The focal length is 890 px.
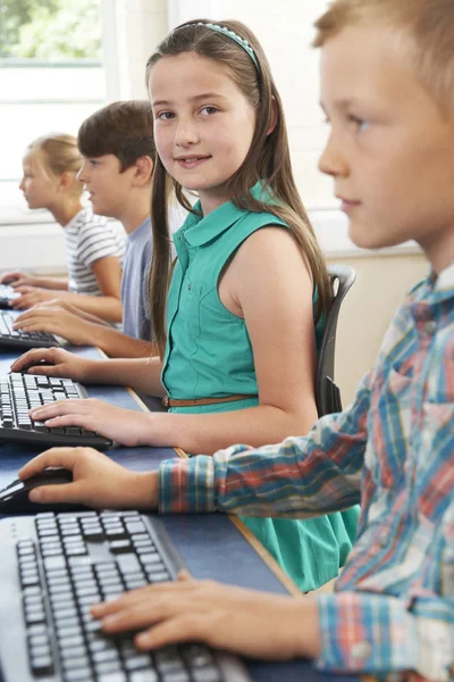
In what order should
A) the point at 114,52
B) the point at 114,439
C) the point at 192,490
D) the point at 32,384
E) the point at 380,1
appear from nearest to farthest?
the point at 380,1
the point at 192,490
the point at 114,439
the point at 32,384
the point at 114,52

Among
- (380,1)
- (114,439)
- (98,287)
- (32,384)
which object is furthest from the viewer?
(98,287)

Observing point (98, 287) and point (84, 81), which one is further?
point (84, 81)

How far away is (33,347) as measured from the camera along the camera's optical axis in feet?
5.40

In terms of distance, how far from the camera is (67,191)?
2646 mm

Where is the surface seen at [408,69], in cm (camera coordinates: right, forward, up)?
(13, 62, 19)

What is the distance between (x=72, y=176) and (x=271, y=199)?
4.86 feet

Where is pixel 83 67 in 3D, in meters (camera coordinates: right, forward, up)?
(-0.49, 3.04, 0.93)

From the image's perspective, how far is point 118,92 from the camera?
2947 millimetres

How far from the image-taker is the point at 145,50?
2.79 meters

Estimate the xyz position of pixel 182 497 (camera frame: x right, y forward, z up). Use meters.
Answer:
(-0.04, 0.84, -0.15)

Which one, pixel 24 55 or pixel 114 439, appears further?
pixel 24 55

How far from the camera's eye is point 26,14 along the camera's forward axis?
9.85 ft

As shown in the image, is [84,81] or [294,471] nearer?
[294,471]

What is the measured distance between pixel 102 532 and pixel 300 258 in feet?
1.94

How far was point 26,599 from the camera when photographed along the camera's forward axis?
63 cm

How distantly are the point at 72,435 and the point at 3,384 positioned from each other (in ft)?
0.92

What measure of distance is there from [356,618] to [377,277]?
2502mm

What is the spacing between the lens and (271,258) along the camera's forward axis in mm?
1200

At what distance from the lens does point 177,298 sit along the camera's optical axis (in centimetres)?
136

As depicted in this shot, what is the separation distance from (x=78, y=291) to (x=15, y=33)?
3.49ft

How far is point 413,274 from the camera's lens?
3041 mm

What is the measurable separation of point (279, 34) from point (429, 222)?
229 centimetres
